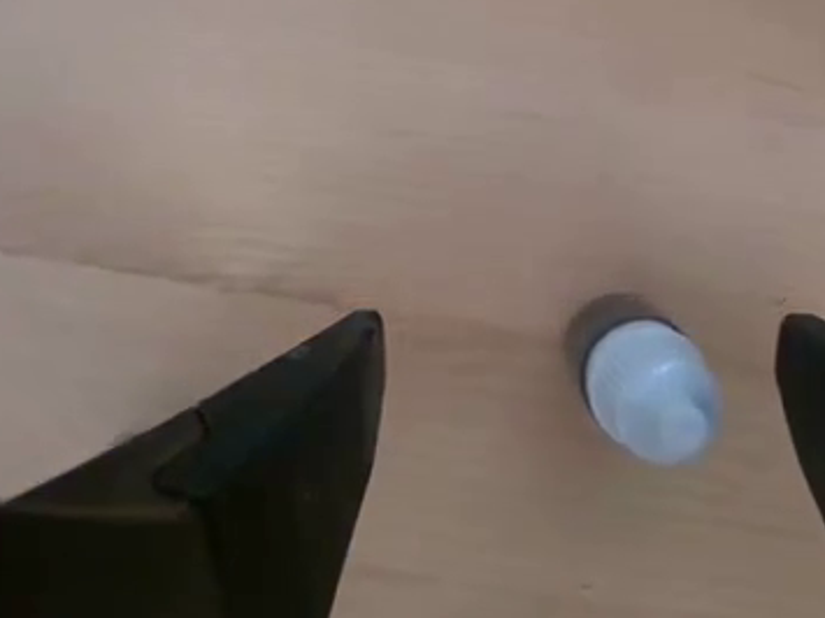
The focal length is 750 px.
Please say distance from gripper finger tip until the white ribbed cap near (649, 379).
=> 12 millimetres
